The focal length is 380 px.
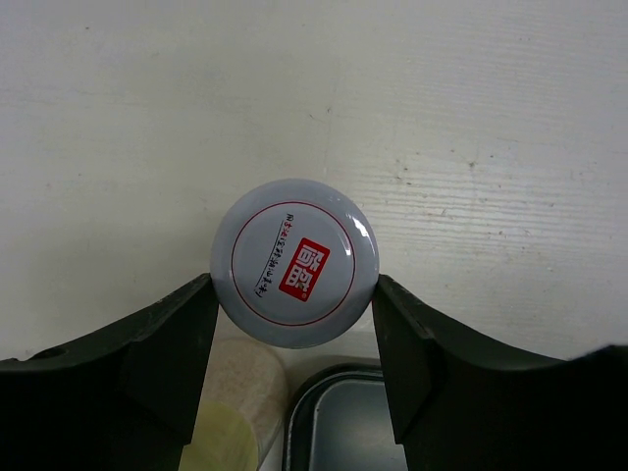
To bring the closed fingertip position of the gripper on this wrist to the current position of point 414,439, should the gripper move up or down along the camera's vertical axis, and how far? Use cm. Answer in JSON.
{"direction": "down", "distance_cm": 3.0}

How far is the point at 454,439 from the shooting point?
0.066 m

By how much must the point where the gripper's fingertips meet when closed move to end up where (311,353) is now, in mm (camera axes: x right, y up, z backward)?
(8, -52, -82)

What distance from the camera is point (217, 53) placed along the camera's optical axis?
0.234 metres

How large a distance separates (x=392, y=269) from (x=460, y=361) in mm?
168

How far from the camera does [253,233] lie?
13.4 cm

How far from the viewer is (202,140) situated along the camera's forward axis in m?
0.234

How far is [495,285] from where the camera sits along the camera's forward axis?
0.229 m

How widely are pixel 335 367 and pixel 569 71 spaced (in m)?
0.224

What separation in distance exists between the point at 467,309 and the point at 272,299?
0.482ft

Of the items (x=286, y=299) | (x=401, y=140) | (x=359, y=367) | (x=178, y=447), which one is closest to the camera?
(x=178, y=447)

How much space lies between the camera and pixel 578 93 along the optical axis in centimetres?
22.7

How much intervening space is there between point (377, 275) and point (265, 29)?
179mm

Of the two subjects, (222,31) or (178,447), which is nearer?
(178,447)

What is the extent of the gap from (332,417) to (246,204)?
15.7 cm

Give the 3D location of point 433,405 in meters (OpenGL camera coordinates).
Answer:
(0.025, -0.033, -0.075)

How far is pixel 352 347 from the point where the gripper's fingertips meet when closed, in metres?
0.100

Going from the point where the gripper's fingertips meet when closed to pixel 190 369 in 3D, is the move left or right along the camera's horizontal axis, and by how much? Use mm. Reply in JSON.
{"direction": "left", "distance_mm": 30}

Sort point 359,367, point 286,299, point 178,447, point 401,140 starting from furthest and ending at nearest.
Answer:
point 401,140 → point 359,367 → point 286,299 → point 178,447

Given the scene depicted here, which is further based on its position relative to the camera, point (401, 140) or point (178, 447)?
point (401, 140)

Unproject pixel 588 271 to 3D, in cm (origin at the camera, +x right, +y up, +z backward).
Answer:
(16.9, -1.8, -22.7)

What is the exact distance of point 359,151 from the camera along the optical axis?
23.1cm

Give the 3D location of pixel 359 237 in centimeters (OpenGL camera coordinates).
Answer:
(1.8, 0.1, -13.2)

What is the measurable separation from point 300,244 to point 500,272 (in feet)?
0.506

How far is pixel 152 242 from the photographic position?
23.5cm

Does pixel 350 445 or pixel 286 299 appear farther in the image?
pixel 350 445

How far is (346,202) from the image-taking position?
0.134 meters
